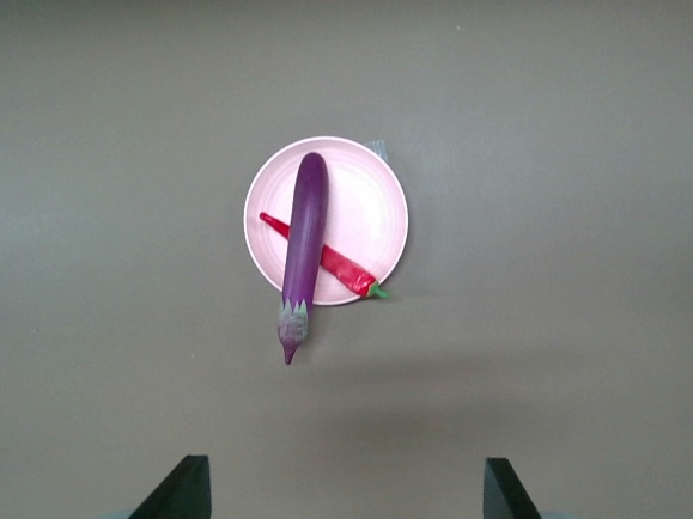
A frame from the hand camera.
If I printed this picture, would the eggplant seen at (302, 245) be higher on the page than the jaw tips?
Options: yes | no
yes
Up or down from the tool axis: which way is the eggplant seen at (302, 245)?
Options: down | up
up
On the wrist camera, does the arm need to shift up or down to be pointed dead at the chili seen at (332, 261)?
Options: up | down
up
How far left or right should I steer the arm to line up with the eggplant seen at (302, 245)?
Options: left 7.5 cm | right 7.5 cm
left 7.5 cm
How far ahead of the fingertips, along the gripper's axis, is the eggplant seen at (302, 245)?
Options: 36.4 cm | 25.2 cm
36.4 cm
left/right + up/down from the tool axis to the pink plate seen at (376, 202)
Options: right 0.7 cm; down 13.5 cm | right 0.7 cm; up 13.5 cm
right 0.7 cm; up 13.5 cm
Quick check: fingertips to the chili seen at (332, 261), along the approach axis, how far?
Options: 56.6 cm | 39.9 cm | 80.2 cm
39.9 cm
